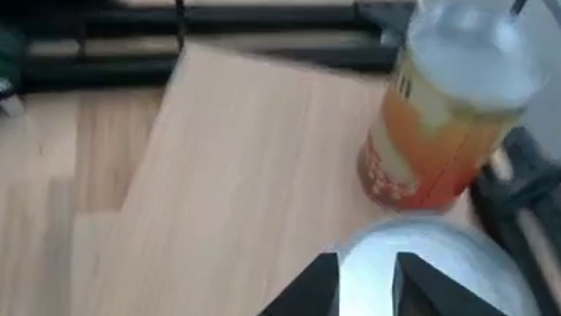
Please report the distance between the lens and point <72, 313>. Roughly is fine. Answer: 27 cm
Tell me if the silver-topped can located at <375, 303> is beyond 8 cm from the camera. True or false? Answer: true
What is the depth value of point <458, 287>? Roughly is fine. Answer: 8 cm
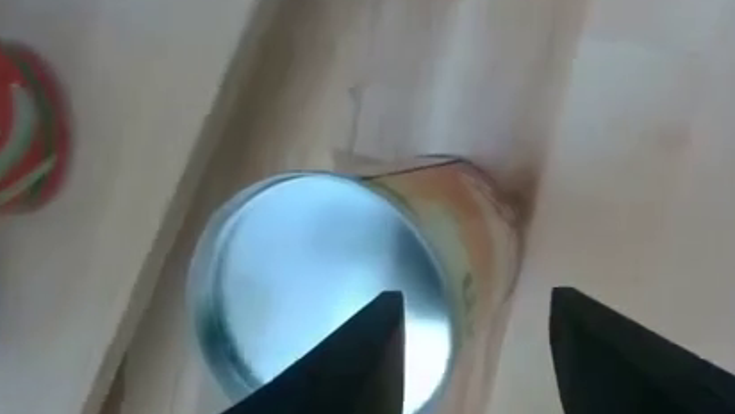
Please report the distance between the lens and point <643, 56>. Roughly is fine. Answer: 19 cm
Tell me if the orange can located at <318, 298> is beyond 30 cm from the camera. True or false? Answer: false
What is the depth value of point <363, 273>? Roughly is fine. Answer: 12 cm
